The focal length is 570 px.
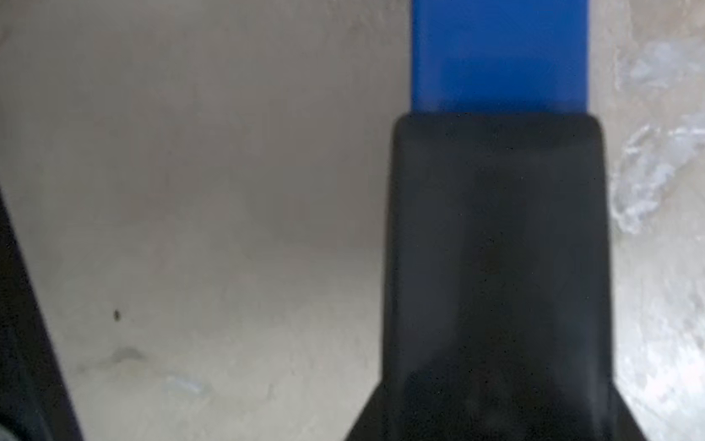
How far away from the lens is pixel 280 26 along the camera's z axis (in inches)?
4.91

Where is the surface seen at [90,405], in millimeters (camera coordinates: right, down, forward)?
(-58, 38, 165)

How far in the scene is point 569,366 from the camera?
65 millimetres

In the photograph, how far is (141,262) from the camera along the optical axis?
0.494ft

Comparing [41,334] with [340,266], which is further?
[41,334]

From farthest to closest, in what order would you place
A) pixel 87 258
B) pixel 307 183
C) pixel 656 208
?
1. pixel 87 258
2. pixel 307 183
3. pixel 656 208

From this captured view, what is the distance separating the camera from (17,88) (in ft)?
0.479

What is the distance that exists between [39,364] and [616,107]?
0.466 feet

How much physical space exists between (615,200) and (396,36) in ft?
0.189

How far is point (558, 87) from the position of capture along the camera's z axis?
65mm

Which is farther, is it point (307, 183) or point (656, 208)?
point (307, 183)

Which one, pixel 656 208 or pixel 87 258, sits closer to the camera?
pixel 656 208

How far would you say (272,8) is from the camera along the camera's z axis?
0.124m

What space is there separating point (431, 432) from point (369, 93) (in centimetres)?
7.3

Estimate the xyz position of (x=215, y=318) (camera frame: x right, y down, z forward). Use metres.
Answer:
(-0.029, 0.019, 0.150)

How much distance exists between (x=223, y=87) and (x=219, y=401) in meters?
0.069

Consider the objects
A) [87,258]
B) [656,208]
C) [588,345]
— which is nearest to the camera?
[588,345]

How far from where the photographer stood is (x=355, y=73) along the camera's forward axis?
123 millimetres

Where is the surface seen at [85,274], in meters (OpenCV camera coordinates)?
(-0.058, 0.009, 0.155)

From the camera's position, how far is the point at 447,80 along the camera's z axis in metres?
0.068

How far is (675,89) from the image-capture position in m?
0.105

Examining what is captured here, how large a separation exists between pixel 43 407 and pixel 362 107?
0.320 feet
